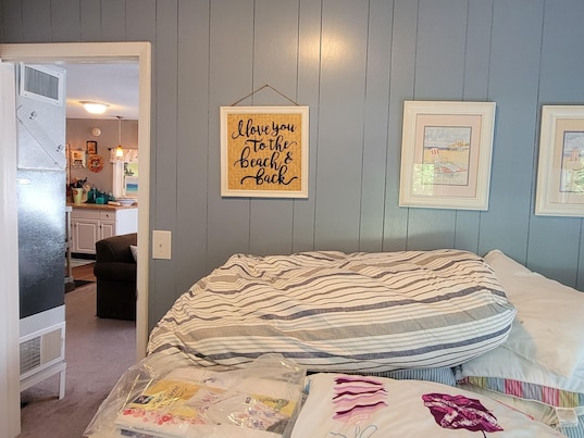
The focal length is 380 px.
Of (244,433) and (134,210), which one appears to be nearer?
(244,433)

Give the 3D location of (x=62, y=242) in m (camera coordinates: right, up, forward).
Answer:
(-1.40, -0.15, 2.35)

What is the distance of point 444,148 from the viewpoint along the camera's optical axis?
4.89 feet

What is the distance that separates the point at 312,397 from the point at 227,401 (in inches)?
7.3

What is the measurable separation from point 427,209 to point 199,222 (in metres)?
0.94

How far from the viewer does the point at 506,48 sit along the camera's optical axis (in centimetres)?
145

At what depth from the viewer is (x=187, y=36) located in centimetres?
159

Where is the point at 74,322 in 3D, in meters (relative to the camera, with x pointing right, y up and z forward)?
(-2.04, -0.97, 3.61)

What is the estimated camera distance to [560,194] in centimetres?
146

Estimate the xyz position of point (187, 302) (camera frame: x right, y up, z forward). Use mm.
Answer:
(-329, -264, 1213)

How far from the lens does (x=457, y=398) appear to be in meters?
0.85

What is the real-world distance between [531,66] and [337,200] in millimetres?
886

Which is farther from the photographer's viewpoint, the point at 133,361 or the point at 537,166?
the point at 133,361

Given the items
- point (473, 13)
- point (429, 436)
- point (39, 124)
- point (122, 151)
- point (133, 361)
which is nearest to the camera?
point (429, 436)

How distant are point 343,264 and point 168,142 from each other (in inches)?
35.3

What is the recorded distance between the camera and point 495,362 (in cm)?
104

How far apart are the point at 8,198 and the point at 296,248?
137 centimetres

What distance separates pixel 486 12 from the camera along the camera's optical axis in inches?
57.2

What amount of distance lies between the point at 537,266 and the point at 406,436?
1.09 meters

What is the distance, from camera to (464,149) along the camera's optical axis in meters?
1.48

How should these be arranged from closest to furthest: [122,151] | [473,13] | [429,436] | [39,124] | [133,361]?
[429,436] < [473,13] < [39,124] < [133,361] < [122,151]

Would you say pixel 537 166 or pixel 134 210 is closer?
pixel 537 166

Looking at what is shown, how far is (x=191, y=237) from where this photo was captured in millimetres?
1641
